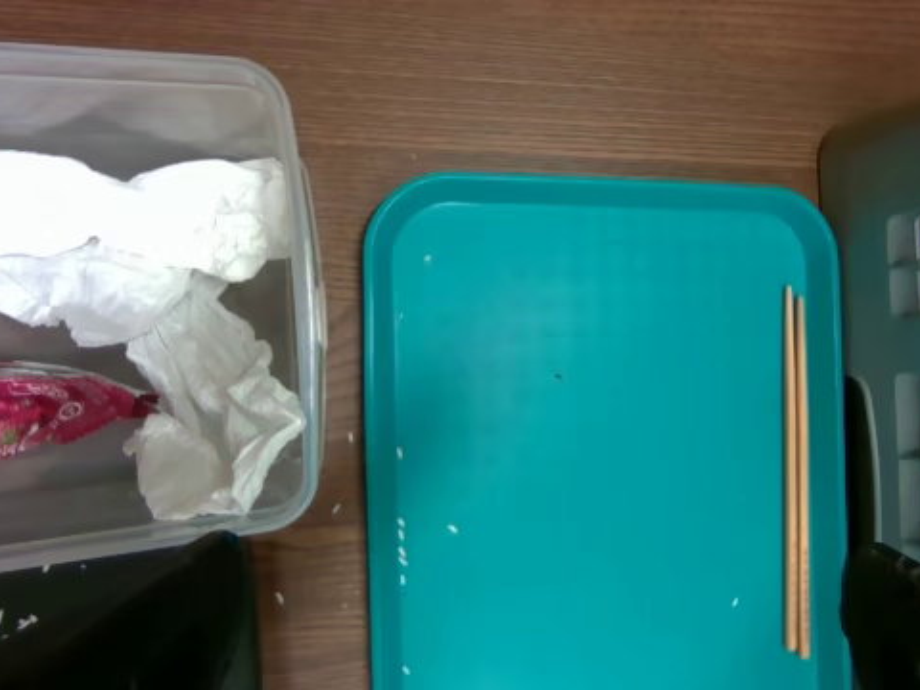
L/R offset from the jaws to the red wrapper ... Left: 8in
gripper tip distance to the teal tray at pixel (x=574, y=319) ... 12in
jaw tips to the red wrapper forward along the gripper's pointing direction ... 5in
